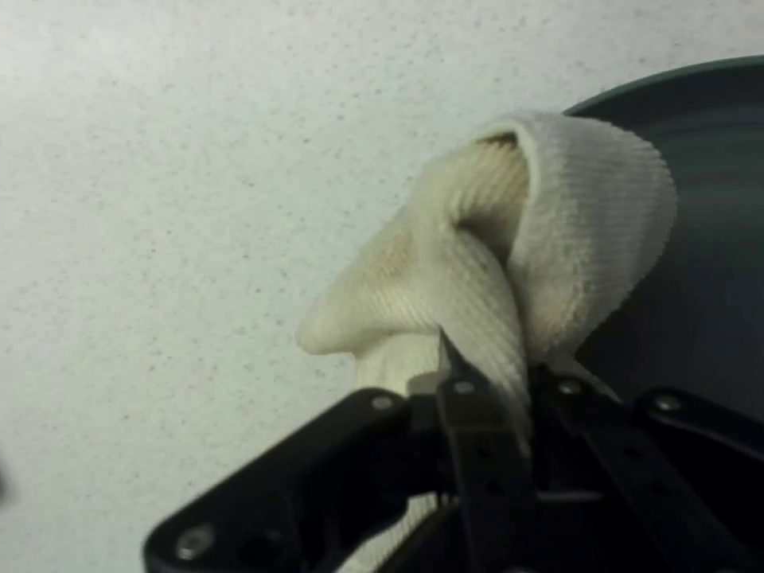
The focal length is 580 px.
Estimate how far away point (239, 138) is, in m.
0.279
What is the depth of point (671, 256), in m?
0.216
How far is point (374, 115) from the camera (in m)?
0.255
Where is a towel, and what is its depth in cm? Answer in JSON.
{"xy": [519, 245], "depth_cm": 13.8}
